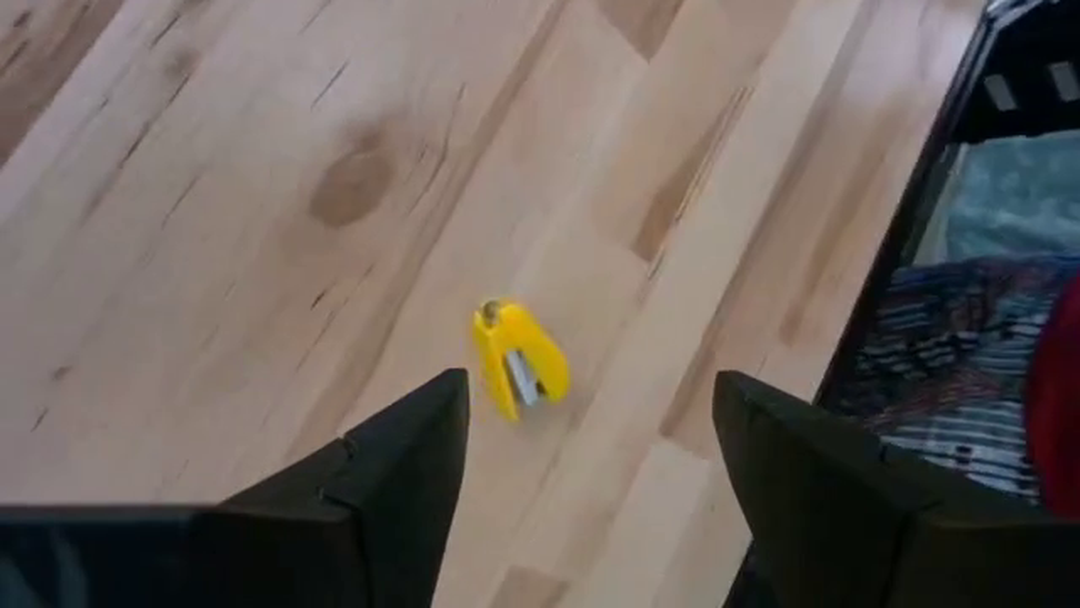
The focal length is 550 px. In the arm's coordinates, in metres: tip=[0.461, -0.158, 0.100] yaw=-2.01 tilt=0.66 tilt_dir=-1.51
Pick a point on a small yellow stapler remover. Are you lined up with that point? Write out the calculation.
Small yellow stapler remover: pixel (518, 358)
Spot straight below the gripper: (434, 359)
Error right in the picture ≈ 0.022 m
Error up in the picture ≈ 0.000 m
Picture right, in the arm's axes = (cos(yaw), sin(yaw)) = (cos(-2.01), sin(-2.01)) = (-0.425, -0.905)
Picture up, in the arm's axes = (-sin(yaw), cos(yaw)) = (0.905, -0.425)
Move = error right × picture right + error up × picture up = 0.022 × (-0.425, -0.905) + 0.000 × (0.905, -0.425) = (-0.009, -0.020) m
Target = tip + move = (0.461, -0.158) + (-0.009, -0.020) = (0.452, -0.178) m
Length of the move = √((-0.009)² + (-0.020)²) = 0.022 m
Lined up (within 0.02 m)? 0.022 ≥ 0.02, so no
